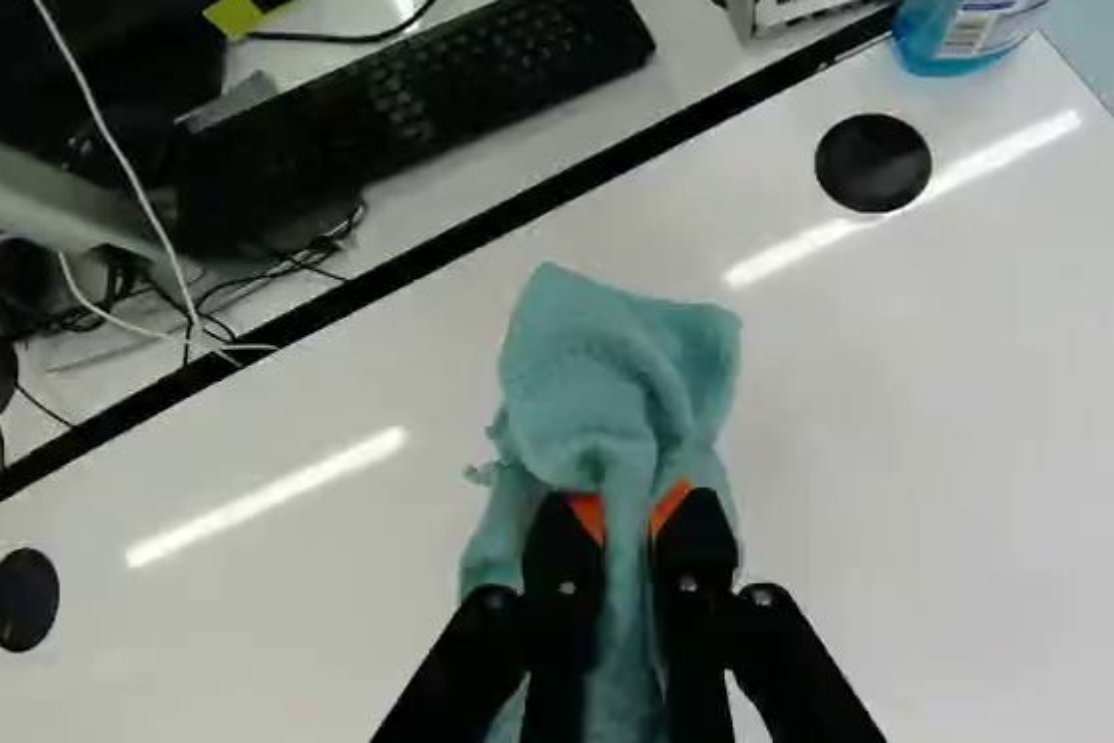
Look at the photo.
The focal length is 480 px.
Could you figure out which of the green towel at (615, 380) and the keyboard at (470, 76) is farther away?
keyboard

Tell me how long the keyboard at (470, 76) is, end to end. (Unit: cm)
42.9

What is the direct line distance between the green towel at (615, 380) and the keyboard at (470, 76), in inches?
16.1

